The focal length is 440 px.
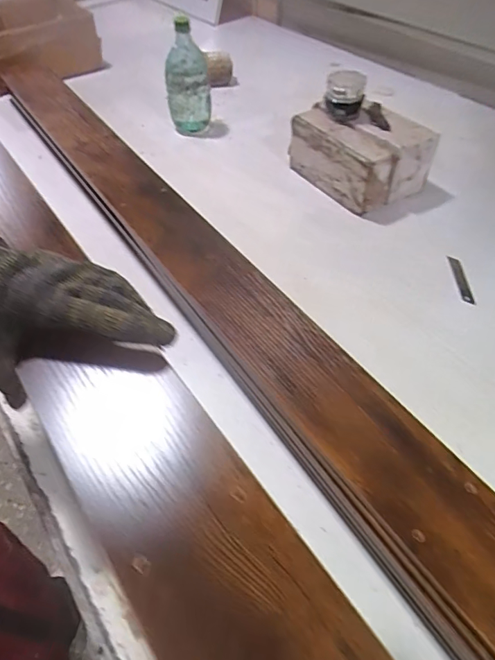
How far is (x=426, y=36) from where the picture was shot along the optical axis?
42.67 inches

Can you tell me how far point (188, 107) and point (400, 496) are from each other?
0.853 meters

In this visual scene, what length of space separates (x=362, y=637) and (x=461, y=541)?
175 mm

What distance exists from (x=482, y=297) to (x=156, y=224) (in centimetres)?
48.1

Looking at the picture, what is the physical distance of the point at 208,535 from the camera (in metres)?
0.265

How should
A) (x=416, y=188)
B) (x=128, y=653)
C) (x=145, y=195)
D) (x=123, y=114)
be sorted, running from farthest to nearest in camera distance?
(x=123, y=114) > (x=416, y=188) > (x=145, y=195) > (x=128, y=653)

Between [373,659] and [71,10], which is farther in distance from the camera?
[71,10]

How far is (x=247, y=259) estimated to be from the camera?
1.929 ft

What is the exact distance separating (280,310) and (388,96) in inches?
31.85

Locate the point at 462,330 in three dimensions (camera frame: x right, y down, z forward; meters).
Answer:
(0.289, 0.000, 0.595)

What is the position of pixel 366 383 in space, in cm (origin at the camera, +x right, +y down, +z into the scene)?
(12.5, 5.6, 46.7)

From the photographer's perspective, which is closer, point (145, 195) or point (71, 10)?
point (145, 195)

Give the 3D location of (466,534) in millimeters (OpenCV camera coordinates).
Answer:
(180, 169, 365)

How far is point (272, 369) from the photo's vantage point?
18.88 inches

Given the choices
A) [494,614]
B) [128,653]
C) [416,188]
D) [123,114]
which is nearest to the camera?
[494,614]

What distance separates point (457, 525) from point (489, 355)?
275mm

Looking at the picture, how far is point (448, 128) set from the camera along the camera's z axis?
1.030 metres

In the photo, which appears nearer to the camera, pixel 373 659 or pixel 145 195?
pixel 373 659

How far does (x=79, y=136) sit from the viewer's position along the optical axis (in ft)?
2.673

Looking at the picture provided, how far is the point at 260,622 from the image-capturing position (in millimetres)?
235

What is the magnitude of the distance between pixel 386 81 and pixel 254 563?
115.5cm

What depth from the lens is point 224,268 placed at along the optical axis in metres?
0.580

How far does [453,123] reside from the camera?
1.016m
